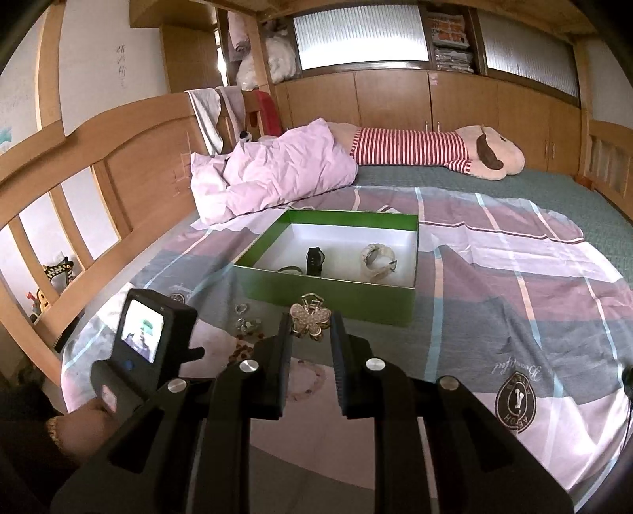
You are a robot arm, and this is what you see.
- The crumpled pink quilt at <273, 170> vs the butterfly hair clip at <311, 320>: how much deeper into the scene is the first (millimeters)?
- roughly 577 mm
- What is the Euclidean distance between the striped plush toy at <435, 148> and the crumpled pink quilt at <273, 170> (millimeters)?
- roughly 687 mm
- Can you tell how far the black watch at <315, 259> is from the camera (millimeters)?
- roughly 426 mm
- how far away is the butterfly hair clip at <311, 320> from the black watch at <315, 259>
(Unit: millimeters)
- roughly 305 mm
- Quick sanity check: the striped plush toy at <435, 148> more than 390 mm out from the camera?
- yes
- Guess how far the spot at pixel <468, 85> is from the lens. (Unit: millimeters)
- roughly 793 mm
